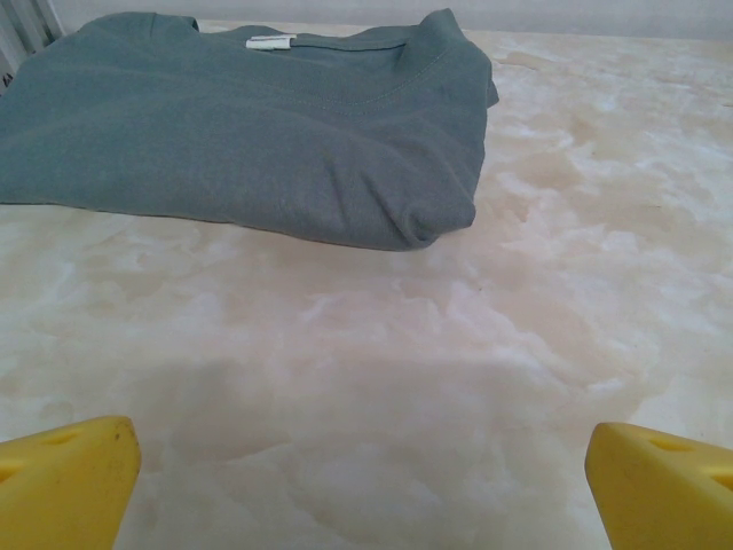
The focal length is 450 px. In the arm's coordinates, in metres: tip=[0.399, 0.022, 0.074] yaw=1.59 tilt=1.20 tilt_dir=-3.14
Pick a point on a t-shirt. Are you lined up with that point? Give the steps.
T-shirt: at (329, 140)
Going straight down, the gripper lands at: (352, 523)
Error right in the picture ≈ -0.014 m
Error up in the picture ≈ 0.139 m
Picture right, in the arm's axes = (cos(yaw), sin(yaw)) = (cos(1.59), sin(1.59)) = (-0.019, 1.000)
Picture up, in the arm's axes = (-sin(yaw), cos(yaw)) = (-1.000, -0.019)
Move = error right × picture right + error up × picture up = -0.014 × (-0.019, 1.000) + 0.139 × (-1.000, -0.019) = (-0.139, -0.017) m
Target = tip + move = (0.399, 0.022) + (-0.139, -0.017) = (0.260, 0.005) m
Distance to move = √((-0.139)² + (-0.017)²) = 0.140 m
Lined up (within 0.02 m)? 0.140 ≥ 0.02, so no
